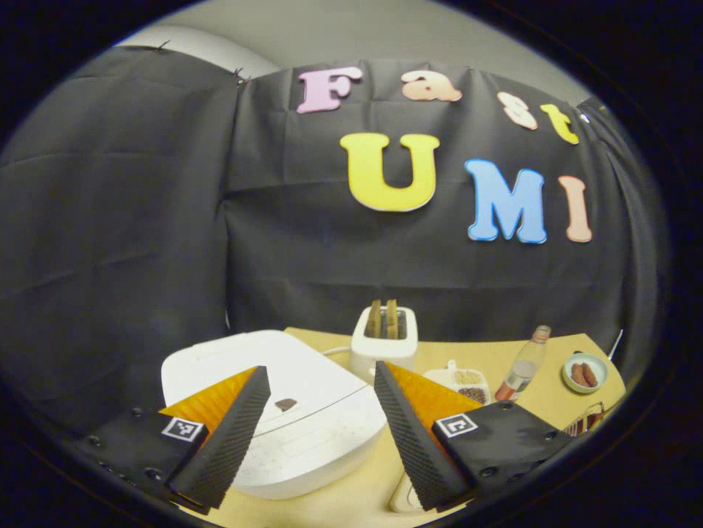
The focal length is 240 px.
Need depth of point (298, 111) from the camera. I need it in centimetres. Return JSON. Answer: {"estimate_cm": 77.0}
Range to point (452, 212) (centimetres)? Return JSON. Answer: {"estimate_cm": 73.9}
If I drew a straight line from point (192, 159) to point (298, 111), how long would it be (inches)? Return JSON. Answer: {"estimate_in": 19.3}
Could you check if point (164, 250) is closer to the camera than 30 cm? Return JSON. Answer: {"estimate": false}
